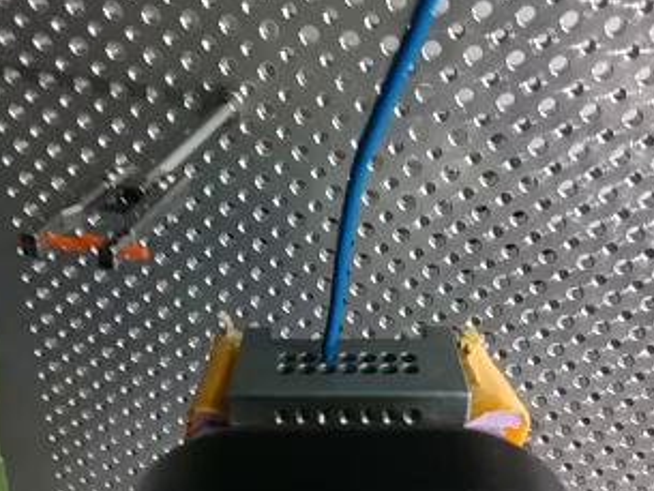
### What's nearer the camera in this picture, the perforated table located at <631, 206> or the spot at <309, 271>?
Closer: the perforated table located at <631, 206>

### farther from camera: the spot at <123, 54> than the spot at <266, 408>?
Yes.

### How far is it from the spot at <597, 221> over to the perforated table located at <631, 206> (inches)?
Best guess: 0.7 in.

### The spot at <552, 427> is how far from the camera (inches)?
Looks like 15.9 in.

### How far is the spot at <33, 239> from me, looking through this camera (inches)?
The camera is 8.0 in from the spot at <33, 239>.

